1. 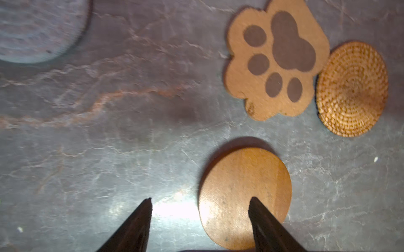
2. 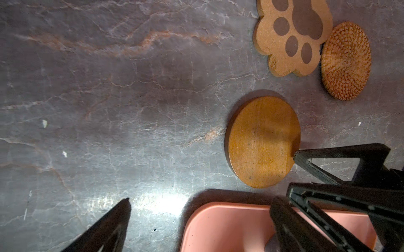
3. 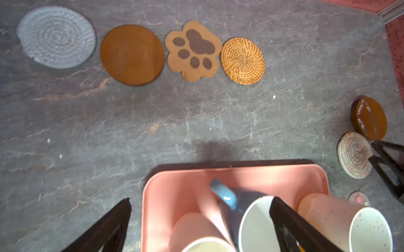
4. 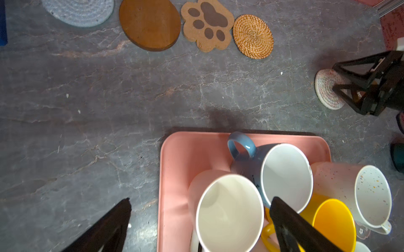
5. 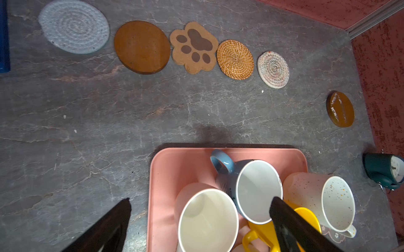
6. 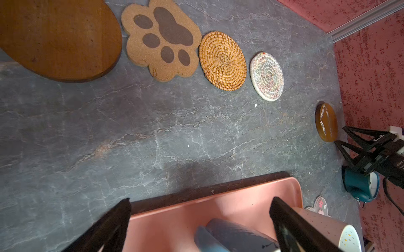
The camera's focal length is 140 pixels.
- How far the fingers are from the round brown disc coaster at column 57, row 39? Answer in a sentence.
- From the end effector fingertips to the round brown disc coaster at column 57, row 39 it is 8.2 inches.
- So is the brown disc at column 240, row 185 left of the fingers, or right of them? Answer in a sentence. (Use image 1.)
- To bring the tool in line with the brown disc at column 240, row 185, nudge it right.
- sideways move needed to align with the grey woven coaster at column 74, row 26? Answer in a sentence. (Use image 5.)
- Lining my fingers up with the grey woven coaster at column 74, row 26 takes a sideways move of 9.2 inches left.
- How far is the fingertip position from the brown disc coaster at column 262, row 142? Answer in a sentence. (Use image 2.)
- The gap between the jaw tips and the brown disc coaster at column 262, row 142 is about 4.7 inches.
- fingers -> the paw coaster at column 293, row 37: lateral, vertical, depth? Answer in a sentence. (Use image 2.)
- In the tool frame, the paw coaster at column 293, row 37 is offset from the fingertips by 4.7 inches right, 3.9 inches up and 5.7 inches forward.
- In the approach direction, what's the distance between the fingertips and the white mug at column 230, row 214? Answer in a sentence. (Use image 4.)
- Depth-wise, along the approach, the white mug at column 230, row 214 lies in front of the fingers by 2.8 inches.
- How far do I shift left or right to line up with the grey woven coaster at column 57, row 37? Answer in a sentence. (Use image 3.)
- The left-right offset of the grey woven coaster at column 57, row 37 with respect to the end effector is 9.4 inches left.
